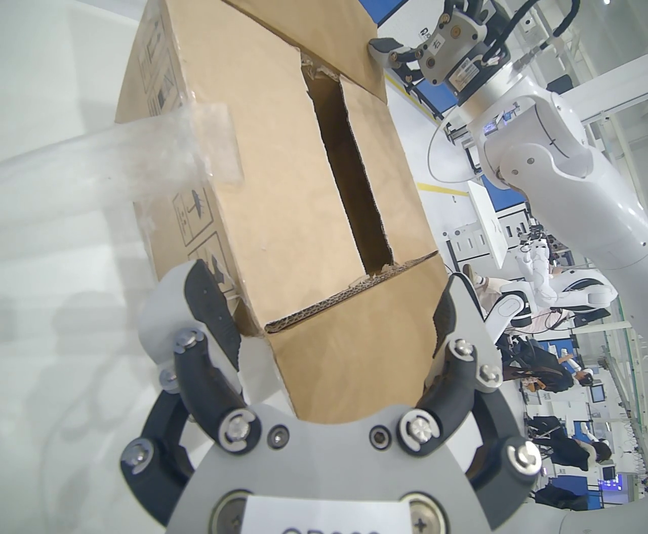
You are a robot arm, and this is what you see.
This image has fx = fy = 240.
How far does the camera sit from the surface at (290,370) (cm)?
~12.7 cm
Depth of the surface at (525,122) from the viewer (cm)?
~25.2 cm
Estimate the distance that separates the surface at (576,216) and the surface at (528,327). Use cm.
~209.7 cm
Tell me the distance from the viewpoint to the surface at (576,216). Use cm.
~25.0 cm
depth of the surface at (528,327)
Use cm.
~182.5 cm
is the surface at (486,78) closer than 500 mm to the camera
yes
